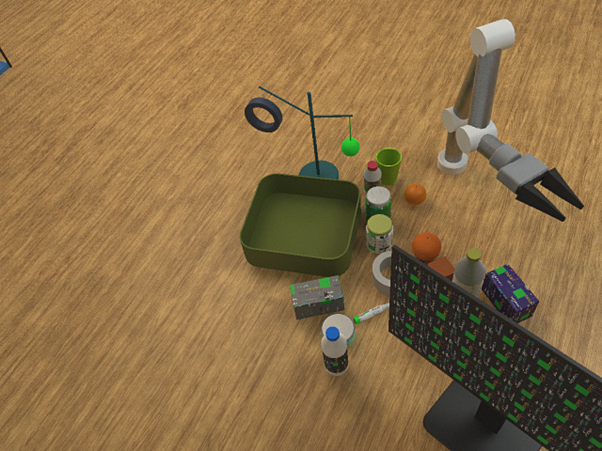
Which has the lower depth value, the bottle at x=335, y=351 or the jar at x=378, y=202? The bottle.
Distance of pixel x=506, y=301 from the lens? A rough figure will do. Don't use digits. One hundred thirty-one centimetres.
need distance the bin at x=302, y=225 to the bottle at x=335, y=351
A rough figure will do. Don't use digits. Forty-eight centimetres.
